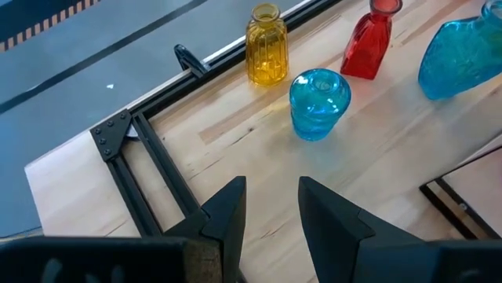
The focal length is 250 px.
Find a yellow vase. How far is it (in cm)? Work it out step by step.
Pixel: (267, 66)
Edge pixels: (246, 45), (286, 43)
Size in pixels = √((286 - 246)² + (45 - 43)²) = 40 px
True size ≈ 5.4 cm
Depth = focal length · true size / size in pixels = 250 · 5.4 / 40 = 33.8 cm
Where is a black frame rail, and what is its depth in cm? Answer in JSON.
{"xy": [110, 133], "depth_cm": 35.5}
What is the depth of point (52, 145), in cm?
139.9
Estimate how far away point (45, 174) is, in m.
0.356
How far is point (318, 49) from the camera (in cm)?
41.7
